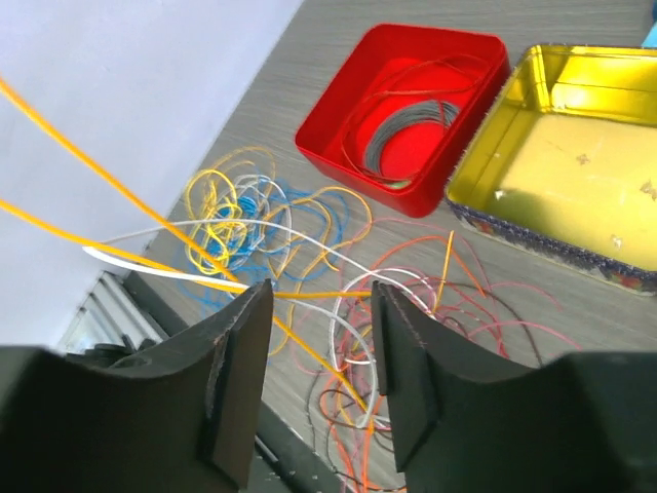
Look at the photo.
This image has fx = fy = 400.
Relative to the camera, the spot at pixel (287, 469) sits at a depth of 402mm.
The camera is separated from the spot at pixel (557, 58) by 353mm.
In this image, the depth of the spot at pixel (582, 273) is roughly 317mm.
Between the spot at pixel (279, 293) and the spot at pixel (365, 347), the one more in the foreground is the spot at pixel (365, 347).
